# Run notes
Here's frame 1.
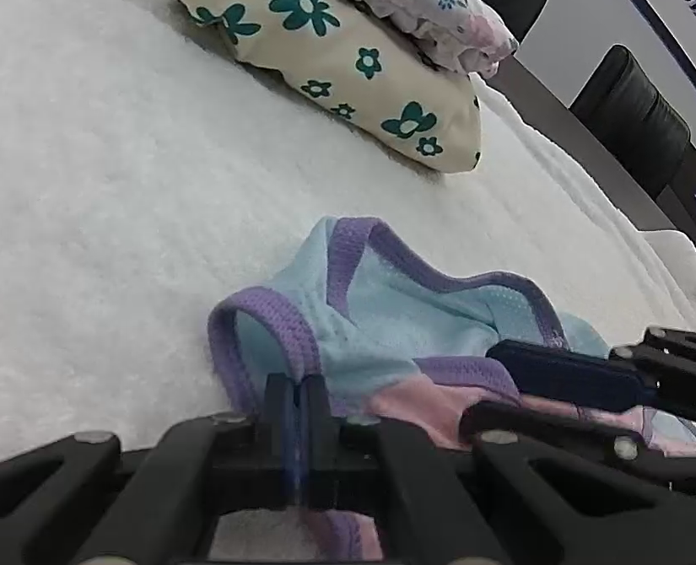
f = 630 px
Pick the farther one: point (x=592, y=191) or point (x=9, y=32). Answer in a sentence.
Between point (x=592, y=191) and point (x=9, y=32), the object deeper in the scene is point (x=592, y=191).
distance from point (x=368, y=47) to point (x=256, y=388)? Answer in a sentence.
Point (x=256, y=388) lies at a distance from point (x=368, y=47) of about 0.192 m.
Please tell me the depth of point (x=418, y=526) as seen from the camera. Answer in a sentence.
Point (x=418, y=526) lies at roughly 0.072 m from the camera.
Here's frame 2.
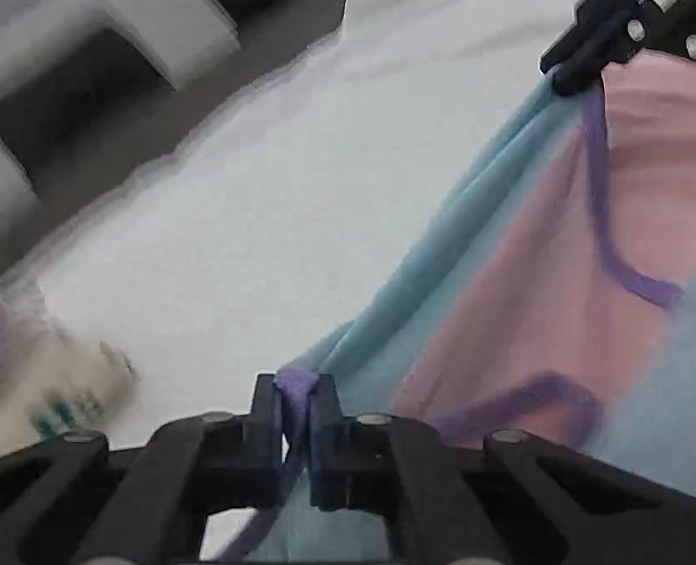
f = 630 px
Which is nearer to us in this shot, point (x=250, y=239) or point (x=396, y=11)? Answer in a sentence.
Of the two, point (x=250, y=239) and point (x=396, y=11), the one nearest the camera is point (x=250, y=239).
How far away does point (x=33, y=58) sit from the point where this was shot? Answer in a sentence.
Looking through the camera, point (x=33, y=58) is about 1.441 m away.
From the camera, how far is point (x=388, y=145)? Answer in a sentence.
The distance between the lens and point (x=388, y=145) is 0.400 m.
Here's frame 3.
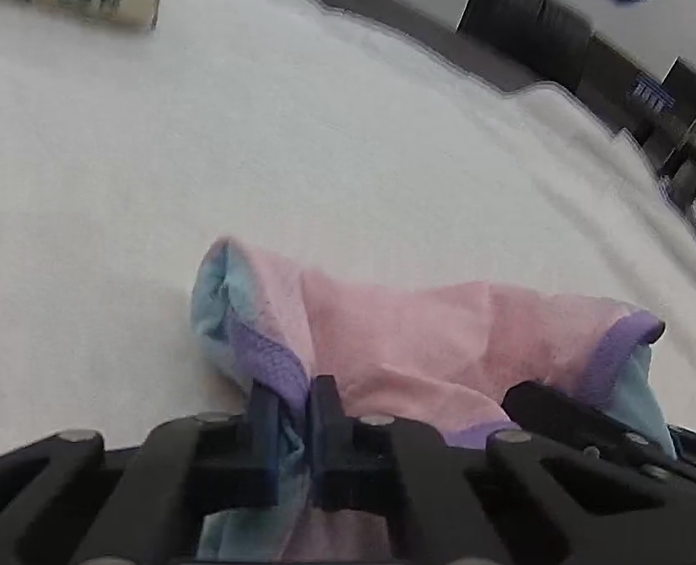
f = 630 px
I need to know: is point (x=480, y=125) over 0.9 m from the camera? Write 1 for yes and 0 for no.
0
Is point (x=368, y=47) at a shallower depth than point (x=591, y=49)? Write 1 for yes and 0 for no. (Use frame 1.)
1
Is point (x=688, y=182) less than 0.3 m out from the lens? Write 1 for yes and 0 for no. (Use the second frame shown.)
1
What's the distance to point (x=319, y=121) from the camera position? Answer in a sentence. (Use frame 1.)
Point (x=319, y=121) sits 0.299 m from the camera.
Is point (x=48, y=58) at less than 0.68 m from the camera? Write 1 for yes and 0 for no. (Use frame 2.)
0
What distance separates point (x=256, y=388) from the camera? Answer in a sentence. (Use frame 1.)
The camera sees point (x=256, y=388) at a depth of 0.159 m.
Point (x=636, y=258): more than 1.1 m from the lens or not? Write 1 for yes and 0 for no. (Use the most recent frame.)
0
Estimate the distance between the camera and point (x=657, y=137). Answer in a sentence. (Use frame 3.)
From the look of it, point (x=657, y=137) is 0.866 m from the camera.
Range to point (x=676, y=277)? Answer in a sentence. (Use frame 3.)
Measured from the camera, point (x=676, y=277) is 0.592 m away.
